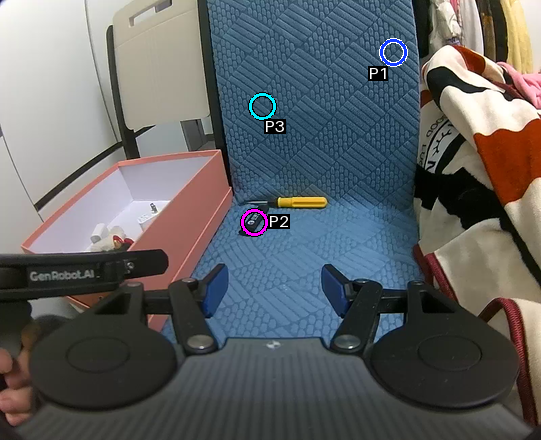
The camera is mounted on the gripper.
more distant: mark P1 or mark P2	Mark P2.
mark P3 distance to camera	41.2 centimetres.
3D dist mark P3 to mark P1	23.7 centimetres.
